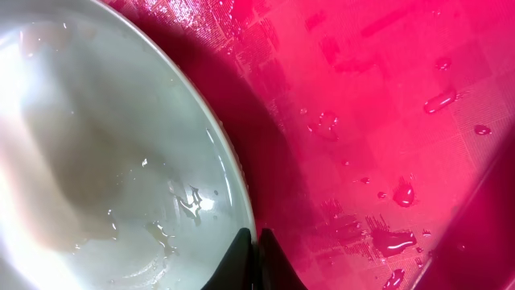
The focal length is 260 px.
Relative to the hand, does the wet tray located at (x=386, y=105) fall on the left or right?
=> Right
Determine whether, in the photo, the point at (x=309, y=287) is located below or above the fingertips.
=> Below
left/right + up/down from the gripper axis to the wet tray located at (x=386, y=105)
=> 1.6 in right, 1.9 in up
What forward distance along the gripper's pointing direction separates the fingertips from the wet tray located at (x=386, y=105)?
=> 0.3 in
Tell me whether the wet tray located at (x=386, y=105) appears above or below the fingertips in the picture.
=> Above
